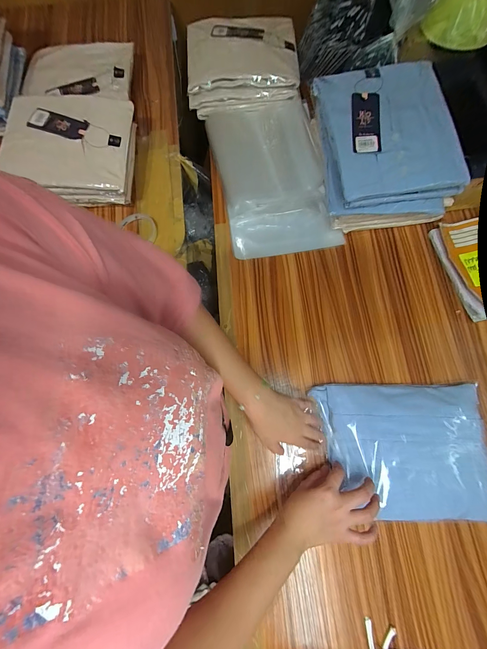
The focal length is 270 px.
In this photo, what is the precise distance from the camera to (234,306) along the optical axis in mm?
526

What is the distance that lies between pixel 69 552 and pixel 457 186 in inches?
26.20

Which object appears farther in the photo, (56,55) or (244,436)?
(56,55)

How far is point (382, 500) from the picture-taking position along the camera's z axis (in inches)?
15.86

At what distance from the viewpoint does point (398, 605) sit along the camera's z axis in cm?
41.0

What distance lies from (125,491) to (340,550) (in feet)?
1.400

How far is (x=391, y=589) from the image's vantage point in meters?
0.416

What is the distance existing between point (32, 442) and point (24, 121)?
2.308ft

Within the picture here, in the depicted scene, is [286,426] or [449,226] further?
[449,226]

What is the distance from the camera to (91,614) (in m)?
0.147

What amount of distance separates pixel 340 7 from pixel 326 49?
0.198 ft

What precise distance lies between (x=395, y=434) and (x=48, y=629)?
45.2 cm

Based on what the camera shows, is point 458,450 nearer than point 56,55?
Yes

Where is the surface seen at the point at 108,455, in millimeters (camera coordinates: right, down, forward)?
(-87, 84, 171)

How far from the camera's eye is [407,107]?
461mm

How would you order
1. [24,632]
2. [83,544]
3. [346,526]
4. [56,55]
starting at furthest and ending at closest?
[56,55] > [346,526] > [83,544] > [24,632]

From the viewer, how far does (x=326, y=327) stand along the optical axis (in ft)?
1.713

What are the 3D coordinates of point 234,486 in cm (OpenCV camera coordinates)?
(-1.5, 27.4, 45.0)

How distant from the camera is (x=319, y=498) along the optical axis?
0.368 meters

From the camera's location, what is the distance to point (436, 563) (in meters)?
0.425

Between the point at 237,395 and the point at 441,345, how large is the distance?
0.403 metres

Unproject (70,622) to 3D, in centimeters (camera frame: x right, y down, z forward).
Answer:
(-9.1, 15.6, 14.0)

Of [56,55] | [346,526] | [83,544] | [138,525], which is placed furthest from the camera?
[56,55]
